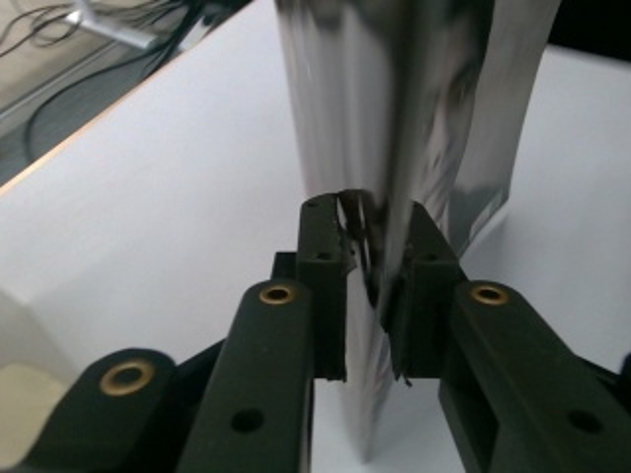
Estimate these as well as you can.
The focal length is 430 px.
- Is point (560, 170) further away from the camera than point (257, 40)? Answer yes or no.
- no
- Is point (334, 448) further away from the camera than point (68, 95)? Answer yes or no.
- no
- Is point (10, 420) further away from the camera than point (93, 270)? Answer yes or no.
- no
- Need depth of point (596, 310) from the camera.
- 11 inches
- How far are point (68, 95) and point (10, 420) from each other?
- 66 inches
- Next, the distance between point (257, 40) and point (560, 170).
- 14 inches
- need distance point (596, 310) to point (93, 270)
- 14 inches
